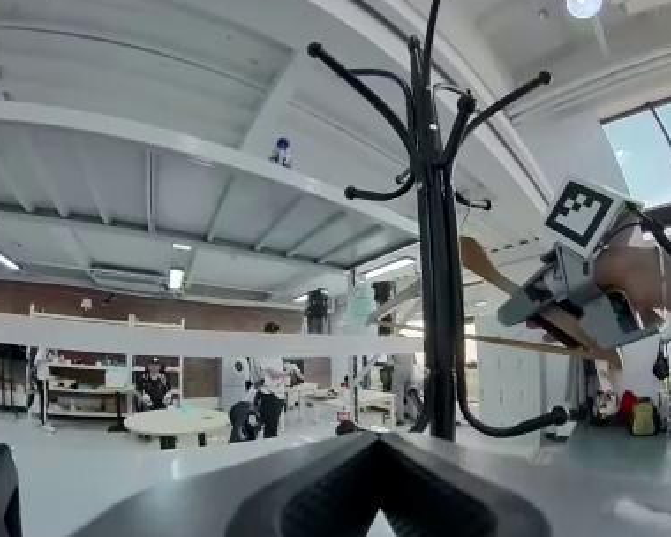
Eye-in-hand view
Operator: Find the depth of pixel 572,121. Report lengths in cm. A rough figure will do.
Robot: Around 287 cm.
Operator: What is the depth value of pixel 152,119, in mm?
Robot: Maybe 1562 mm.
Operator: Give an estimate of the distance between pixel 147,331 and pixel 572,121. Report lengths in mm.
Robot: They're about 5164 mm apart.
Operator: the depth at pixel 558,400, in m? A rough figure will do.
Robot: 2.49 m or so.
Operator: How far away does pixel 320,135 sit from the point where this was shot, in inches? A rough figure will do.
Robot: 71 in.
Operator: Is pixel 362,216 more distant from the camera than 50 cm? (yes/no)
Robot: Yes.
